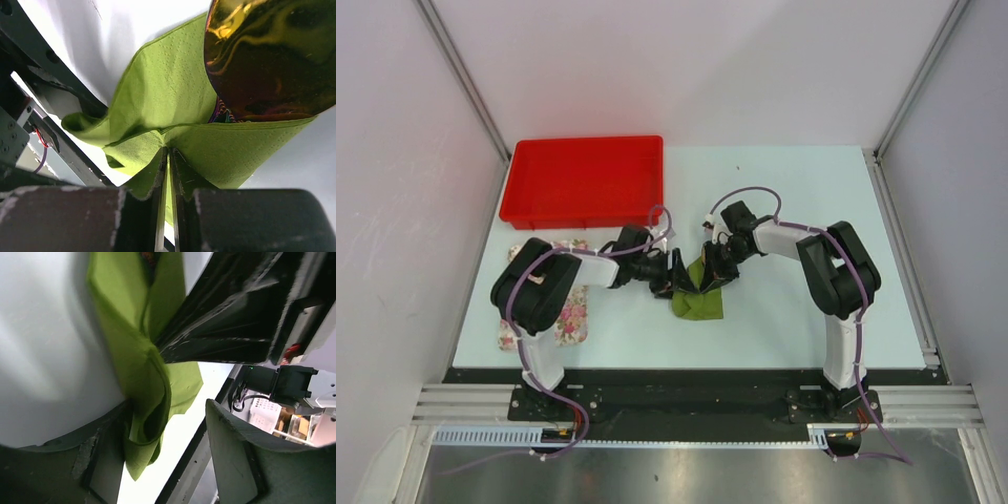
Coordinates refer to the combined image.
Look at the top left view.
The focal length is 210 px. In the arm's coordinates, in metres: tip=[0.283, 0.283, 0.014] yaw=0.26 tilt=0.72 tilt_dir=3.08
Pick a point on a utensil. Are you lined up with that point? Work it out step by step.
Utensil: pixel (262, 58)
Where the gripper would land, going straight down: (168, 150)
Offset right in the image ≈ 0.051 m
Offset up in the image ≈ 0.082 m
Image right, in the arm's axes = (cos(yaw), sin(yaw)) = (cos(0.26), sin(0.26)) = (0.966, 0.257)
Image up, in the arm's axes = (-sin(yaw), cos(yaw)) = (-0.257, 0.966)
Move = offset right × image right + offset up × image up = 0.051 × (0.966, 0.257) + 0.082 × (-0.257, 0.966) = (0.028, 0.092) m
New position = tip + move = (0.283, 0.283) + (0.028, 0.092) = (0.311, 0.375) m
Distance to move = √(0.028² + 0.092²) = 0.096 m
Lined up (within 0.02 m)? 0.096 ≥ 0.02, so no
